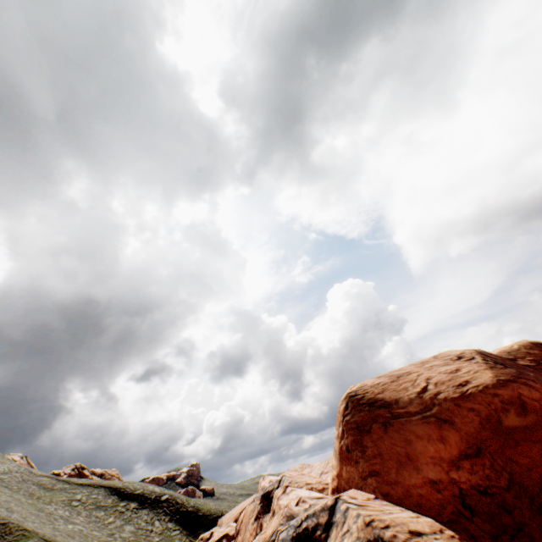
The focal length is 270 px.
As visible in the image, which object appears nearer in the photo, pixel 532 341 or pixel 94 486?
pixel 532 341

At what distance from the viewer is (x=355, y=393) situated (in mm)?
15180

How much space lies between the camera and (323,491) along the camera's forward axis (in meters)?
21.3

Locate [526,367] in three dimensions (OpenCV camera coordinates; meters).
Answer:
(15.87, 5.97, 16.84)

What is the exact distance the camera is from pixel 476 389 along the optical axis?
12539 mm

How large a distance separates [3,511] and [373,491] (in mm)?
35105

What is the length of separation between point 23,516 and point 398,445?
1487 inches

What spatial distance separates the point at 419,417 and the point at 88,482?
59.1 m

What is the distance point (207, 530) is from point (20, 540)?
2605 centimetres

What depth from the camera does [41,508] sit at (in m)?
33.3

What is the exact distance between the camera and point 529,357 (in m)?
18.2

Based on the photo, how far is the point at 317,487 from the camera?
21.7m

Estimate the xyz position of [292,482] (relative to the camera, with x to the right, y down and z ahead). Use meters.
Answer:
(1.79, 17.49, 22.44)

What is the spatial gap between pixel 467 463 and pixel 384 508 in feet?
13.0

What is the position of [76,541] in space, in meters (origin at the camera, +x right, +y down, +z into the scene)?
(-19.48, 27.11, 27.16)

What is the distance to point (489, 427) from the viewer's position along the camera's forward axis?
11523 mm

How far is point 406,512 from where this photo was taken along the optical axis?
34.3 feet

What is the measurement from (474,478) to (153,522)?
1846 inches

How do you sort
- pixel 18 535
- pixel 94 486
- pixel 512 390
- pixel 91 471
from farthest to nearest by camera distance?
pixel 91 471, pixel 94 486, pixel 18 535, pixel 512 390

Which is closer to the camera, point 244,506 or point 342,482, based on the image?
point 342,482

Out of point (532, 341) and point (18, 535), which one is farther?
point (18, 535)

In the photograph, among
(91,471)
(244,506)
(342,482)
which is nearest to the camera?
(342,482)

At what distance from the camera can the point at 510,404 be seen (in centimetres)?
1170
